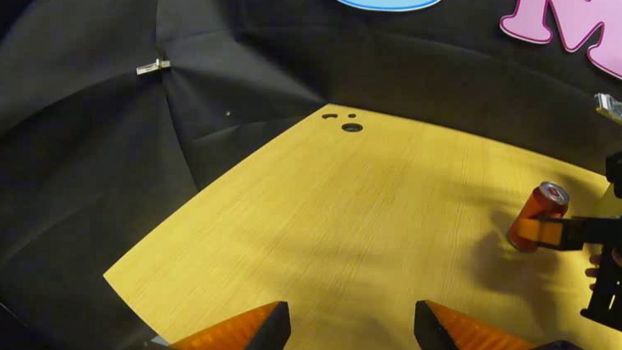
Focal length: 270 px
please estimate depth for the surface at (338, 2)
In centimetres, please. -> Close to 50.6 centimetres.
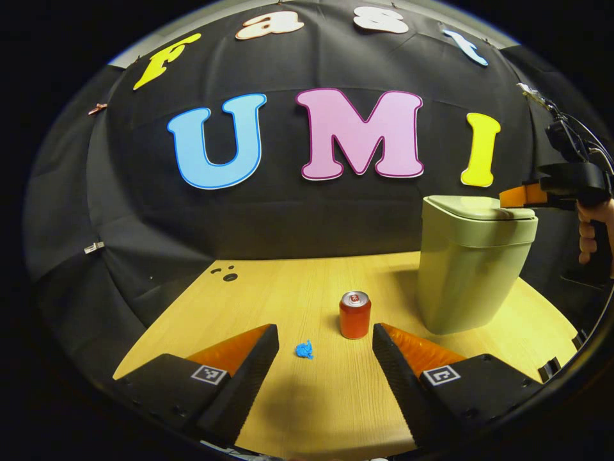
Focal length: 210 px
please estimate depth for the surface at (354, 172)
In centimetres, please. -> Close to 56.7 centimetres.
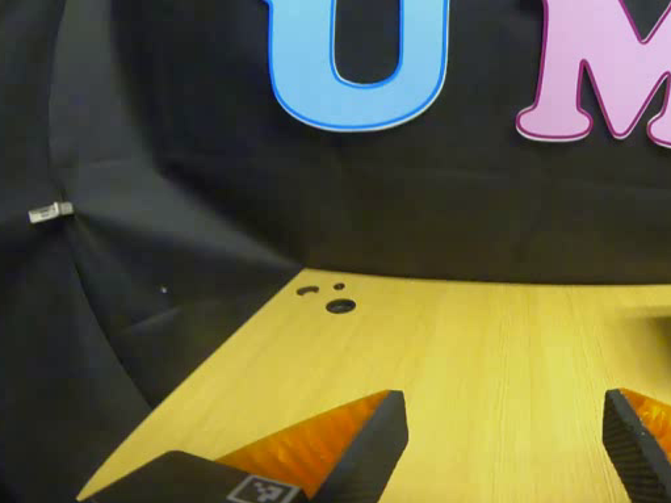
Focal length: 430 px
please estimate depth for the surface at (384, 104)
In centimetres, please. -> Close to 62.2 centimetres.
